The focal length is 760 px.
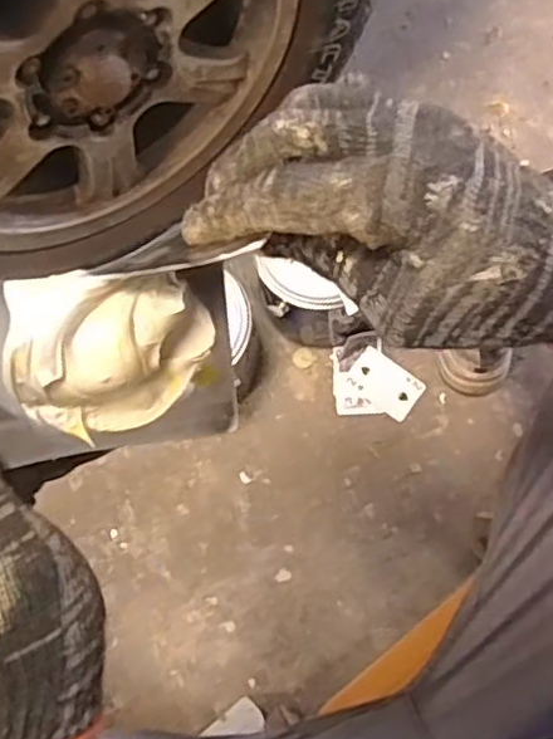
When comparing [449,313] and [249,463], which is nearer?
[449,313]

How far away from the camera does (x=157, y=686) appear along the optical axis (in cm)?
85.2

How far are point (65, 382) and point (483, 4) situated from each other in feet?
3.507

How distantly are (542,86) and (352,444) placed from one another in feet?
1.927

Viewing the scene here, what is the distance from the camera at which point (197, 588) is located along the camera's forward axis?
886mm

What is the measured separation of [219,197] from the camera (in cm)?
27.0

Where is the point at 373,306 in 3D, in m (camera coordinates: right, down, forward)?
(0.035, -0.023, 0.270)

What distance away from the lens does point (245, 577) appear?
0.891 m

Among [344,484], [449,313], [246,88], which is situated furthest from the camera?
[344,484]

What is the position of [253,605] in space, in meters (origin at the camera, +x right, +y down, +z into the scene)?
(-0.026, 0.255, 0.876)

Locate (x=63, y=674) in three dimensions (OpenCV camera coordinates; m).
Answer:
(-0.068, 0.096, 0.258)

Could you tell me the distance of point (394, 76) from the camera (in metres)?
1.038

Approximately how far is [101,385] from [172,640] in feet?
2.201

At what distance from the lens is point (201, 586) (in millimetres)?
887

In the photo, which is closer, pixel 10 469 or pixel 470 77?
pixel 10 469

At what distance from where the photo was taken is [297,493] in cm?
92.0

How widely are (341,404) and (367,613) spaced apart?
23.3 centimetres

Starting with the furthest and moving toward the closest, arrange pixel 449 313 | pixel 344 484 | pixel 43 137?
pixel 344 484 → pixel 43 137 → pixel 449 313

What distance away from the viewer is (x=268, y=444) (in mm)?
934

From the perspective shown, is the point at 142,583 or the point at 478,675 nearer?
the point at 478,675

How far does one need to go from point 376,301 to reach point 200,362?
71 millimetres

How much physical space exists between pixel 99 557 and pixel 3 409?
2.202 ft

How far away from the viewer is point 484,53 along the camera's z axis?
42.42 inches
